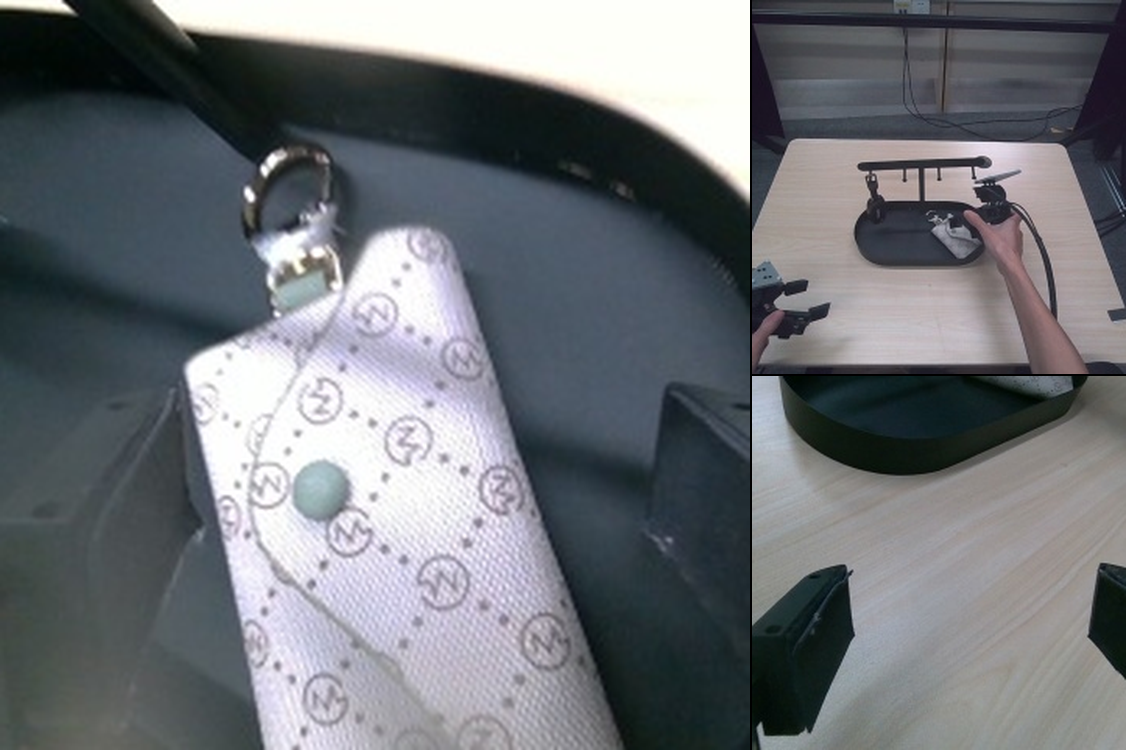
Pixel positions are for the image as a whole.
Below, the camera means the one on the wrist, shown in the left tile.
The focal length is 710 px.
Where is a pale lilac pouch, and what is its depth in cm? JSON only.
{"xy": [402, 546], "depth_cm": 11.7}
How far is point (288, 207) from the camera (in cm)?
17.2
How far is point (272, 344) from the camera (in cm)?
14.0
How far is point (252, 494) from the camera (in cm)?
12.9
